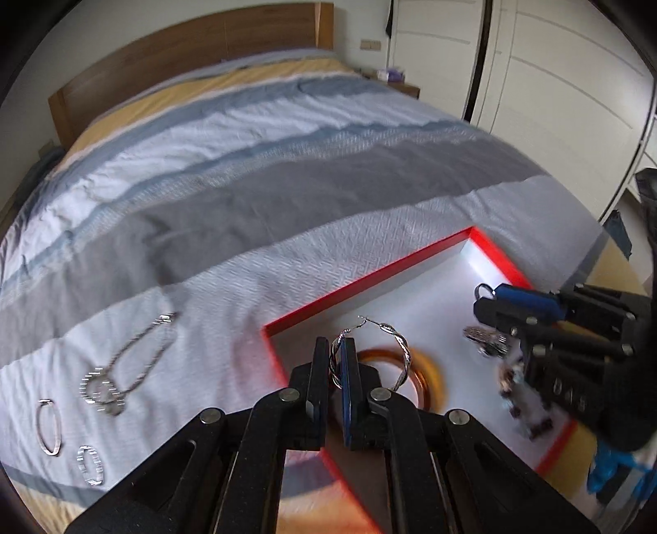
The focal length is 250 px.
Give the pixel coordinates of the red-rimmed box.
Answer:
(369,273)

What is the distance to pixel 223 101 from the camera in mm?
632

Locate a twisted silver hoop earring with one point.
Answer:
(393, 349)

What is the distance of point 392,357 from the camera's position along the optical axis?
17.6cm

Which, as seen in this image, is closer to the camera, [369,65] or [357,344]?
[357,344]

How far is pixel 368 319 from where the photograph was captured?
19.2 cm

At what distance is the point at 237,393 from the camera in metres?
0.157

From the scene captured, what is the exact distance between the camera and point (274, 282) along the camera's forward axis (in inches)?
8.41

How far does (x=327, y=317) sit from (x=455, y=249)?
13.6 cm

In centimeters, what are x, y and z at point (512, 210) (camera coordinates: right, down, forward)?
(25.9, -10.1, 29.2)

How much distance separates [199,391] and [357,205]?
0.238m

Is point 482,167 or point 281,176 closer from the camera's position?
point 281,176

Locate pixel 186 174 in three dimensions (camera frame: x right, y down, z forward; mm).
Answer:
(-236, -168, 330)

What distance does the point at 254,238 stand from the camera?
244 mm

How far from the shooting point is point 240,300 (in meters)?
0.202

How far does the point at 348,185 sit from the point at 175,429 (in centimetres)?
30.9

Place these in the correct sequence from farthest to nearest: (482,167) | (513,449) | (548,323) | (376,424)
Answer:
(482,167) > (513,449) > (548,323) > (376,424)

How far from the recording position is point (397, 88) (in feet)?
4.065

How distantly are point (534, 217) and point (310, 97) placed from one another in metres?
0.640
